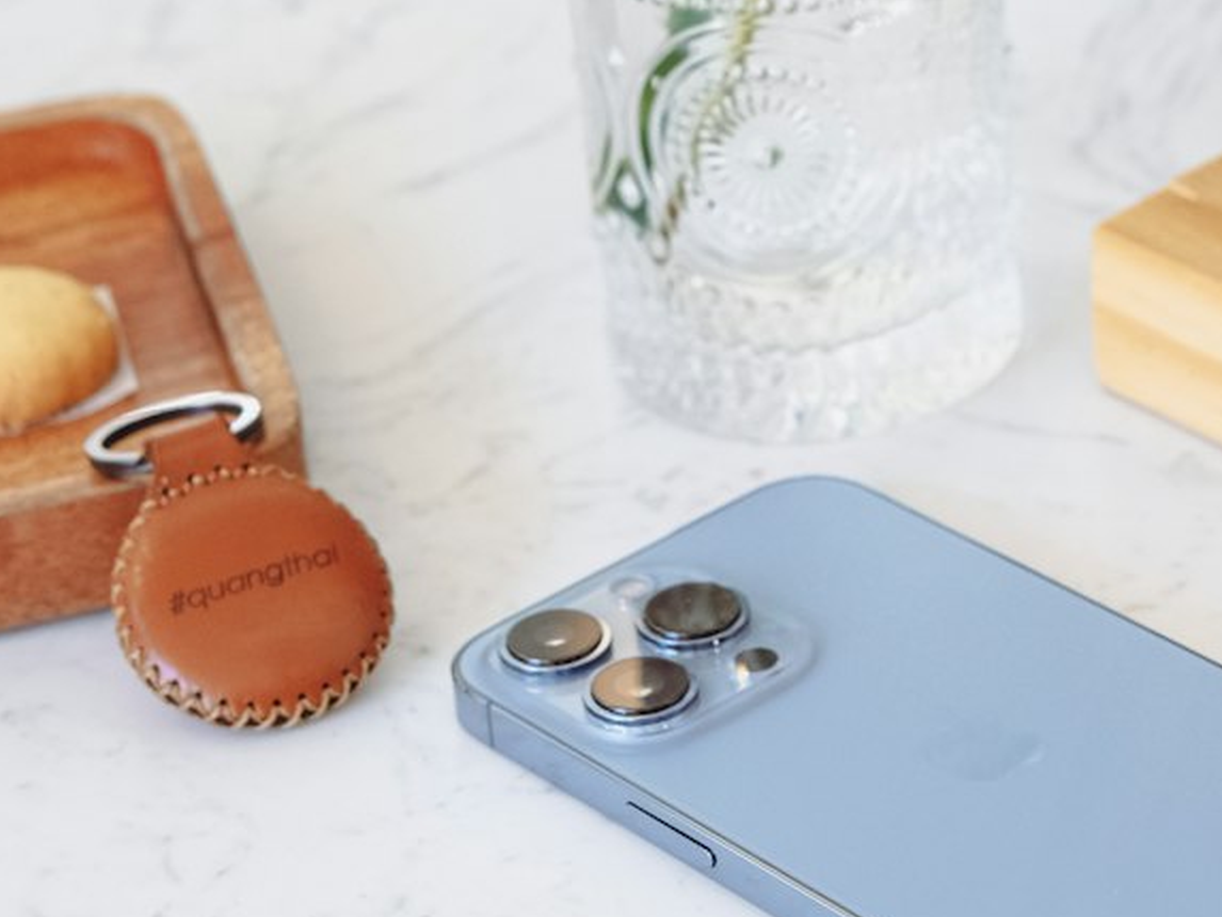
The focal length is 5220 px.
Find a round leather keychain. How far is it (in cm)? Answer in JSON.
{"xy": [237, 568], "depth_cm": 73.0}
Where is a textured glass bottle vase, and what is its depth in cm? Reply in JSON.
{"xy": [785, 20], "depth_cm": 77.0}
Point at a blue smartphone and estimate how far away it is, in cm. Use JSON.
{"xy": [1020, 802], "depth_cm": 68.8}
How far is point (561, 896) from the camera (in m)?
0.699
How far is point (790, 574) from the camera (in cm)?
73.7
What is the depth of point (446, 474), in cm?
78.9
